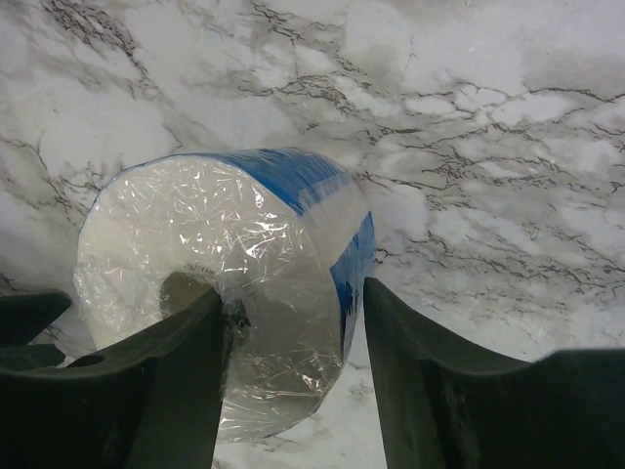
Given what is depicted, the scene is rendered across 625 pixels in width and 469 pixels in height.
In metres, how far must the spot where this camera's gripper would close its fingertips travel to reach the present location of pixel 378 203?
0.089

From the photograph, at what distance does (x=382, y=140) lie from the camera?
0.684 ft

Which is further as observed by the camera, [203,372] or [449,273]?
[449,273]

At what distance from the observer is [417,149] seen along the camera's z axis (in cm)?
20.5

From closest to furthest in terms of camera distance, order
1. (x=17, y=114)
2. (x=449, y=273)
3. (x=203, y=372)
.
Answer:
(x=203, y=372) < (x=449, y=273) < (x=17, y=114)

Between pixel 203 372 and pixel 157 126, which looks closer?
pixel 203 372

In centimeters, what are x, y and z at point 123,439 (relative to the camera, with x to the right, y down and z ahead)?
(-3.2, 3.4, 6.4)

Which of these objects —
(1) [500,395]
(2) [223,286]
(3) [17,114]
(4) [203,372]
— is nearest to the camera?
(1) [500,395]

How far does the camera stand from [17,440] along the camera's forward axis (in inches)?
1.79

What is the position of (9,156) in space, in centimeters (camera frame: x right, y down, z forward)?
(-21.7, -5.7, 26.8)

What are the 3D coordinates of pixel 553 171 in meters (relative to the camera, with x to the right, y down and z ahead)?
(0.121, -0.033, 0.193)

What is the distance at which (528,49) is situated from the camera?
0.183 m

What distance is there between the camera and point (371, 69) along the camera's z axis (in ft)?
0.660

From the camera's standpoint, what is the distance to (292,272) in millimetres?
119

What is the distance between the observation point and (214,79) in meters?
0.222

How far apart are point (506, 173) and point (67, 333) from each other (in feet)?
1.070

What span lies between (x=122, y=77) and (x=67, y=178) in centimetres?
8.2

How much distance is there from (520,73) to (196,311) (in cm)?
18.6

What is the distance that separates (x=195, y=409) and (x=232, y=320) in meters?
0.034

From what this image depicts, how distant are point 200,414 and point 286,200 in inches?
2.55

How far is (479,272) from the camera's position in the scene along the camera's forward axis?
0.213 meters

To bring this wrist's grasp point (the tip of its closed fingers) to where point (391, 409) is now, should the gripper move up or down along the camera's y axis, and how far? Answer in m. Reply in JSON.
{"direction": "down", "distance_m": 0.028}

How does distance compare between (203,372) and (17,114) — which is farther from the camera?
(17,114)

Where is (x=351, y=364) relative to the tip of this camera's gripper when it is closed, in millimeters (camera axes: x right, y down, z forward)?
(29, 62, 96)

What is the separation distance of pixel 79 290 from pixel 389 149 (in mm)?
161

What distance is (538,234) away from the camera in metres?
0.202

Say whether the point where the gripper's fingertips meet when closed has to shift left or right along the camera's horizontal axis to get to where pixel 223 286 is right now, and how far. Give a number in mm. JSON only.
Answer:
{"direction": "left", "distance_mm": 24}
